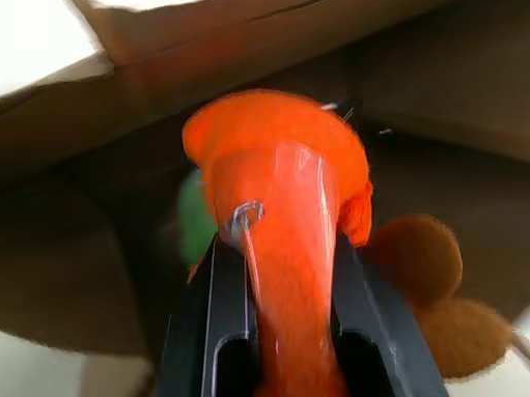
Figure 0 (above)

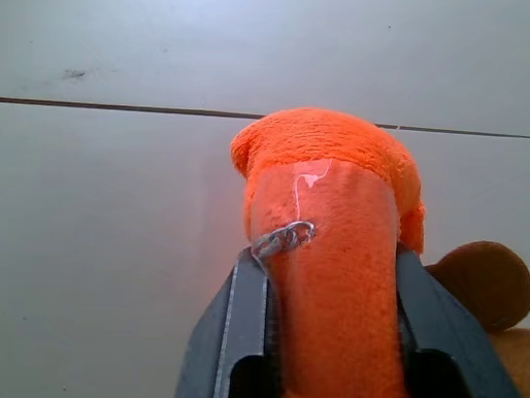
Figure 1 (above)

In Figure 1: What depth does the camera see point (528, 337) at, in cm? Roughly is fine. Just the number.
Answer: 9
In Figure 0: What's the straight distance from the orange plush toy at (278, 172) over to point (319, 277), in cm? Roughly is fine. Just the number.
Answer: 2
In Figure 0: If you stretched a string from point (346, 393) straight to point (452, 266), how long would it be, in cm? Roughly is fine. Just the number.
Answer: 4
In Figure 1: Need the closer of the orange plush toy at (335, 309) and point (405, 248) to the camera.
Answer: orange plush toy at (335, 309)
